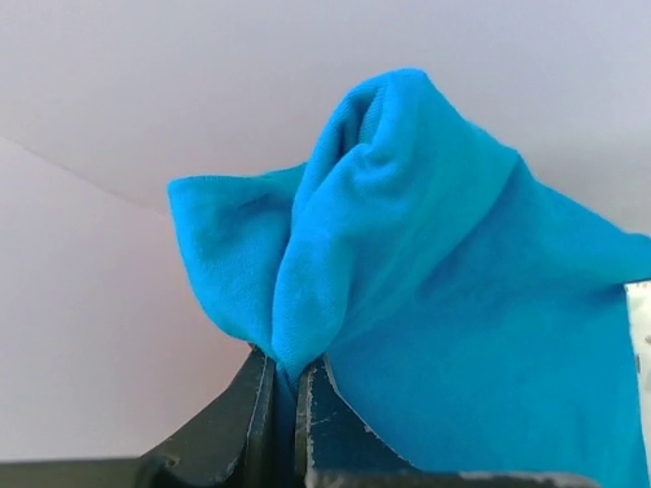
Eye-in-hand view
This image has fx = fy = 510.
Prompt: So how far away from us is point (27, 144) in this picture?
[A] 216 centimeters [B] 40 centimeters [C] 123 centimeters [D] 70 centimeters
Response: [B]

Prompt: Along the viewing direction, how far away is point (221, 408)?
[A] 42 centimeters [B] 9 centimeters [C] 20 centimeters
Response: [B]

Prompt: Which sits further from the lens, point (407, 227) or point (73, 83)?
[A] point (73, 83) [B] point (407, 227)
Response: [A]

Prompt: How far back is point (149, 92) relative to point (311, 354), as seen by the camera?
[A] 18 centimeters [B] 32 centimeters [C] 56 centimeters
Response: [A]

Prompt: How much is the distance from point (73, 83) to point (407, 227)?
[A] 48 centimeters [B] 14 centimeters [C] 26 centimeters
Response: [C]

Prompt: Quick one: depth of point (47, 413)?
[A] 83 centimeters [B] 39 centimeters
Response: [B]

